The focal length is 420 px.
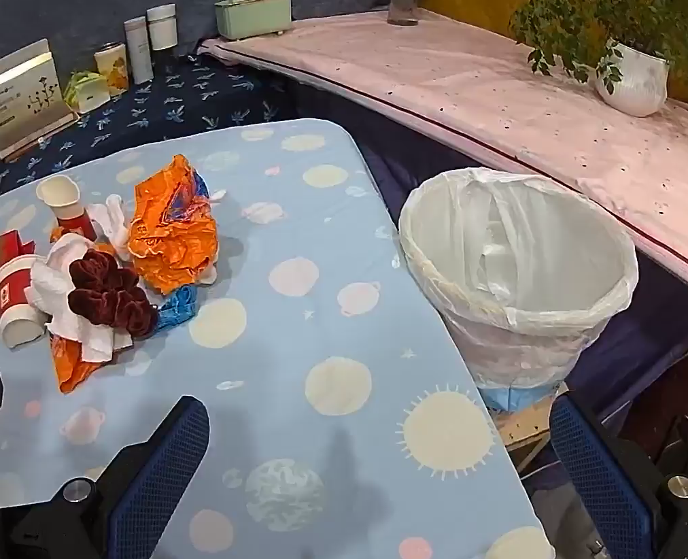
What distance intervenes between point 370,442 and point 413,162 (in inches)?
26.94

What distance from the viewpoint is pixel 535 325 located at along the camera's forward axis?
0.311 m

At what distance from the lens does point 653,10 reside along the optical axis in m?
0.450

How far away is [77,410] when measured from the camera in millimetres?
284

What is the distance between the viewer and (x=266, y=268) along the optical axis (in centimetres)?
39.4

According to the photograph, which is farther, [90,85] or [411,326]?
[90,85]

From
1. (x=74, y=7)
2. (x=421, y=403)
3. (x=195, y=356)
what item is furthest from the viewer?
(x=74, y=7)

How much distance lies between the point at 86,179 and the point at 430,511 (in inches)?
24.38

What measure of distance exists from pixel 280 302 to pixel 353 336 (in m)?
0.073

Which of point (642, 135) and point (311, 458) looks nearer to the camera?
point (311, 458)

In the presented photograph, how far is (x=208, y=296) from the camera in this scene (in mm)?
369

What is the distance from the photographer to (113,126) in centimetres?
76.9

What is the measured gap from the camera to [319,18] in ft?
3.870

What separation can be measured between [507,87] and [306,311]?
61.1 centimetres

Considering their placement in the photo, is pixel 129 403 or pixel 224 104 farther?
pixel 224 104

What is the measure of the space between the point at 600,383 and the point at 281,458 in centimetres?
70.4

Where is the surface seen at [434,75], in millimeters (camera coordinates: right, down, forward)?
(162, -382, 711)

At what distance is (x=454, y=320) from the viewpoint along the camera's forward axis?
1.136ft

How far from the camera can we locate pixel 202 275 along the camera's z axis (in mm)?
357

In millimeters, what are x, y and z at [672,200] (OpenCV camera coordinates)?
(429, -106, 425)

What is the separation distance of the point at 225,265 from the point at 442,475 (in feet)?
0.893

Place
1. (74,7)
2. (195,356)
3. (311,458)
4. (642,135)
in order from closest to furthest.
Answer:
(311,458)
(195,356)
(642,135)
(74,7)

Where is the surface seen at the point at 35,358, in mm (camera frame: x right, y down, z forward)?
(-297, 73, 318)
